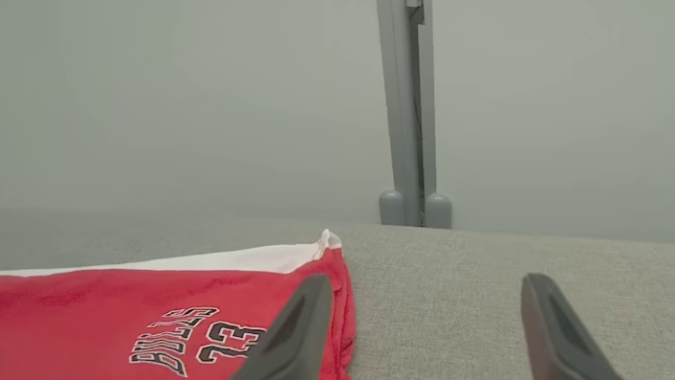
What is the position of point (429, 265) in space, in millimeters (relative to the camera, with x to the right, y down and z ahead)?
(63, 53, 321)

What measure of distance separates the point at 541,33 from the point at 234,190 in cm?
52.5

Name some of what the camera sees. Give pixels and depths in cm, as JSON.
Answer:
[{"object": "red shorts", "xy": [25, 378], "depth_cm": 20.7}, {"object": "grey upright post", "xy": [404, 54], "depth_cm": 62.5}]

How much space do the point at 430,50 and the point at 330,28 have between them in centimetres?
13.3

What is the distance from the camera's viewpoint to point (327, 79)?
0.672 m

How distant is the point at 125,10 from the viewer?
72.8 centimetres

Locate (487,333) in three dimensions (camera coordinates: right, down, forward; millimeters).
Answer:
(81, 79, 244)

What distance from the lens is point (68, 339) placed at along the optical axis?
0.245 metres

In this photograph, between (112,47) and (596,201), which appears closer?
(596,201)

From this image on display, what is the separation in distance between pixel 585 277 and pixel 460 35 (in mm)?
383

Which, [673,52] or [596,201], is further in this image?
[596,201]

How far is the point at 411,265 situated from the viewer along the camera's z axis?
32.2 centimetres

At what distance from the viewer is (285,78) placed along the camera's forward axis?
69.4 cm

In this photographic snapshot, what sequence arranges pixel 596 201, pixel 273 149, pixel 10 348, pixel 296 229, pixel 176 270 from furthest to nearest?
pixel 273 149 > pixel 596 201 > pixel 296 229 > pixel 176 270 > pixel 10 348

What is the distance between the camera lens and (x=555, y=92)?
0.565 metres

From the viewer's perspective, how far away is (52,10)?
0.770 m

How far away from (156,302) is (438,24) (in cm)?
46.2

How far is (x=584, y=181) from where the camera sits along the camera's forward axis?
0.600 m
